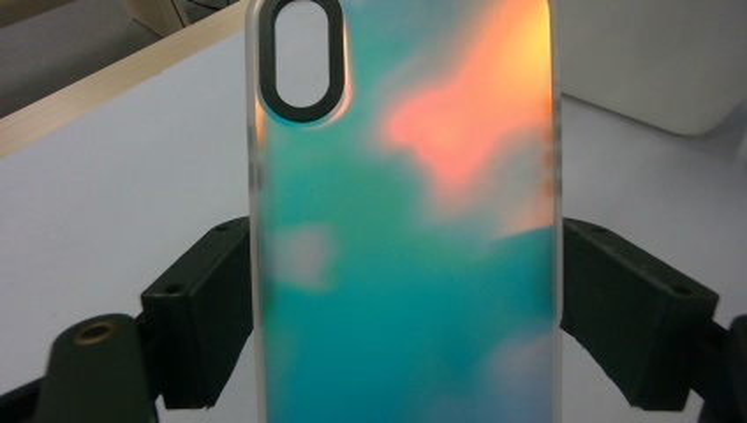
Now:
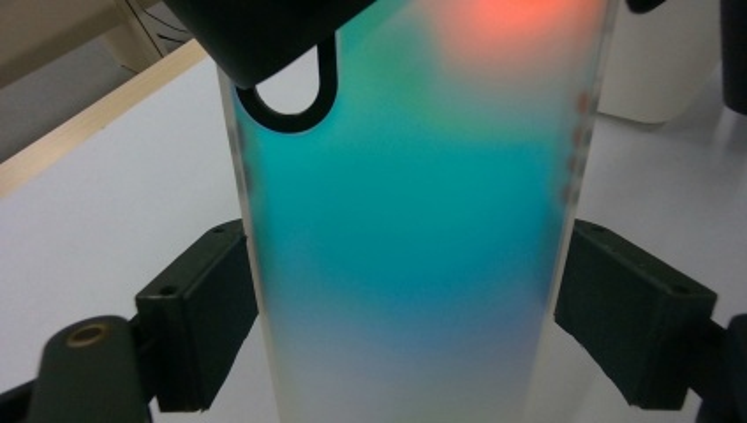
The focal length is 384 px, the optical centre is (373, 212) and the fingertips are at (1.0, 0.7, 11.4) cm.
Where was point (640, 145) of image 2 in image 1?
[668, 155]
